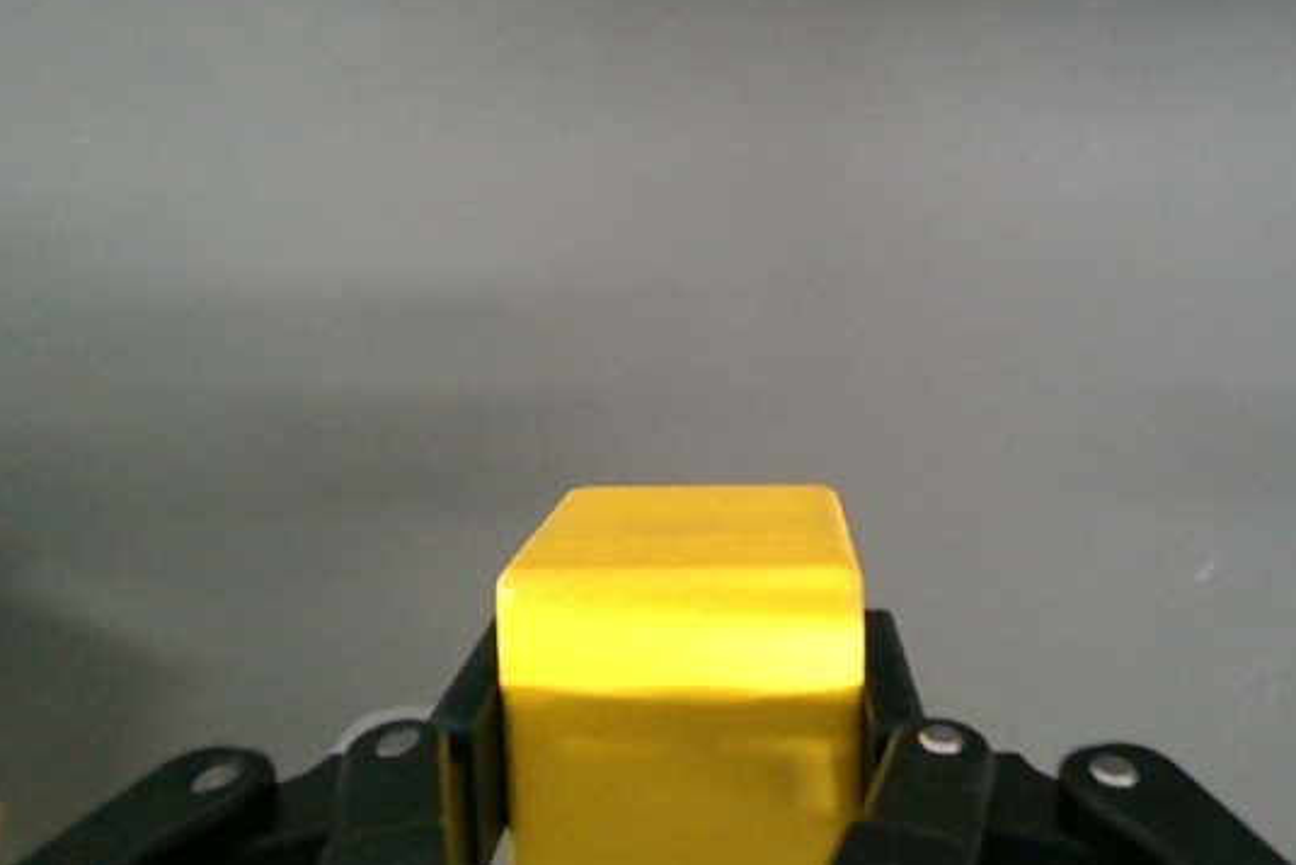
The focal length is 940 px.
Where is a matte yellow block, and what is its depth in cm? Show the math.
Position in the image: (677, 621)
Endpoints: (505, 699), (858, 699)
Size in pixels = 858 - 505 = 353 px
Actual size ≈ 4.6 cm
Distance from the camera = focal length × actual size / size in pixels = 940 × 4.6 / 353 = 12.2 cm
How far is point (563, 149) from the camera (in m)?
0.442
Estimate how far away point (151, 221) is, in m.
0.451
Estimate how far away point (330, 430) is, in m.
0.478
